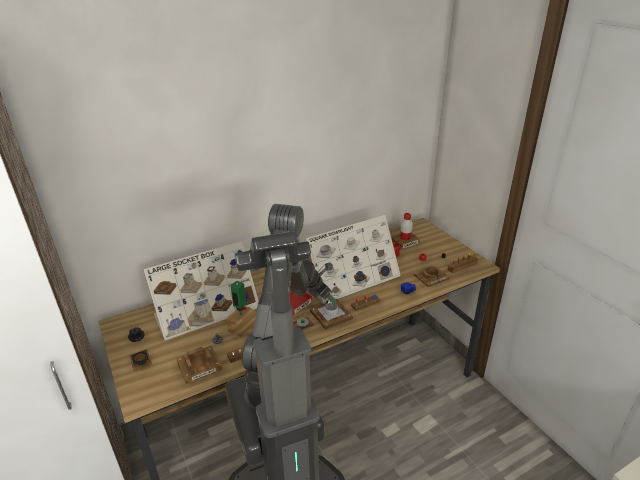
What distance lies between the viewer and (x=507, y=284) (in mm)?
2442

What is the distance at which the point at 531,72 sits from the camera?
202.0 centimetres

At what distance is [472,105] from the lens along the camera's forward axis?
2351mm

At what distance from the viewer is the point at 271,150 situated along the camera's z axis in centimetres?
217.3

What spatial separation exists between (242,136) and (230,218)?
1.243ft

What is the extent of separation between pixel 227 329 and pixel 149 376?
358mm

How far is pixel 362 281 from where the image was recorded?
227.7 cm

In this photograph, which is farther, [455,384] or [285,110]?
[455,384]

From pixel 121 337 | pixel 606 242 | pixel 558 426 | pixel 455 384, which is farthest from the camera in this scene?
pixel 455 384

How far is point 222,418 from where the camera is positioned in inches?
102.56

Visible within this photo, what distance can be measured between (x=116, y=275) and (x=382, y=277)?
117.4cm

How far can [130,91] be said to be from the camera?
5.848 ft

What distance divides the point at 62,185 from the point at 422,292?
1.542 meters

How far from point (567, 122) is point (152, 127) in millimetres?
1593

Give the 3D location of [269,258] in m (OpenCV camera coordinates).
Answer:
(-0.112, 0.041, 1.104)

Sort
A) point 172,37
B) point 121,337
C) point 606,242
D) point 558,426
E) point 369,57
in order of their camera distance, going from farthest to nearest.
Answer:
point 558,426 > point 369,57 > point 121,337 > point 606,242 > point 172,37

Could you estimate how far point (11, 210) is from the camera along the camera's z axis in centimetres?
121.7

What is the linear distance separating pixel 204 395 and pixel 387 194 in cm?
135.0

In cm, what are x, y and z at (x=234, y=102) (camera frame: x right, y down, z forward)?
(-34.3, -55.2, 199.1)

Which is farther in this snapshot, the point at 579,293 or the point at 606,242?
the point at 579,293

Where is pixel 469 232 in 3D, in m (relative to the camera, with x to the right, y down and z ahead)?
(0.787, -0.039, 2.610)

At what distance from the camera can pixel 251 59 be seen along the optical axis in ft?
6.377

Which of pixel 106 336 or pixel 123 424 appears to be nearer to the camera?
pixel 106 336
